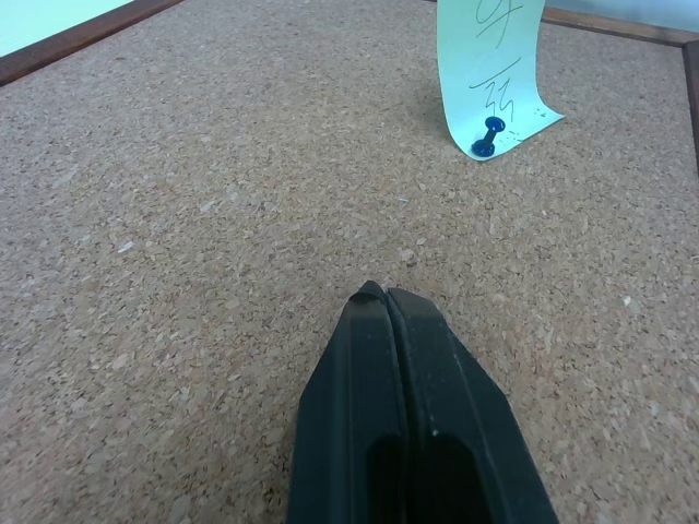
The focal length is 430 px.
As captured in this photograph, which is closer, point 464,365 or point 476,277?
point 464,365

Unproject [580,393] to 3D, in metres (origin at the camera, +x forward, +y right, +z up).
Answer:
(0.096, 0.052, -0.029)

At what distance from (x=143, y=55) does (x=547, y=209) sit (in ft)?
0.602

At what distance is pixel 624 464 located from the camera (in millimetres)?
87

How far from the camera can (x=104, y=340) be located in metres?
0.101

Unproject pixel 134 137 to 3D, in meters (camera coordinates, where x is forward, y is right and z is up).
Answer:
(0.153, -0.077, 0.046)

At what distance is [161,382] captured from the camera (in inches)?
3.72

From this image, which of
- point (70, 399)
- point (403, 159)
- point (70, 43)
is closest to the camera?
point (70, 399)

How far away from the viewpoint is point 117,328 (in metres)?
0.103

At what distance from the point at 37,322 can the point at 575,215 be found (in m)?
0.152

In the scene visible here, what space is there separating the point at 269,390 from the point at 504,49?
5.50 inches

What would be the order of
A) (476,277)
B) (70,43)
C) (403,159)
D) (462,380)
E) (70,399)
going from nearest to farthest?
(462,380) < (70,399) < (476,277) < (403,159) < (70,43)

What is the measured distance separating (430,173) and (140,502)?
0.393 feet

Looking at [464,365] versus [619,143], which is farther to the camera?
[619,143]

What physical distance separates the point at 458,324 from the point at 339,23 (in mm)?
187

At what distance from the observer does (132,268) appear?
0.115 meters

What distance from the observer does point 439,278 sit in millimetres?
116

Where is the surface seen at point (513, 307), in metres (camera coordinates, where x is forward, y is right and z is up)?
(0.111, 0.042, -0.011)

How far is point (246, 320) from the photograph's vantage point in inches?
4.15

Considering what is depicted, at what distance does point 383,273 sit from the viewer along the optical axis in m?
0.116

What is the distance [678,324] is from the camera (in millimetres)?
109

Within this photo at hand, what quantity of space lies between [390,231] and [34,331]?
0.094 m

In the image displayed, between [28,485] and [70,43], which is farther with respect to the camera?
[70,43]
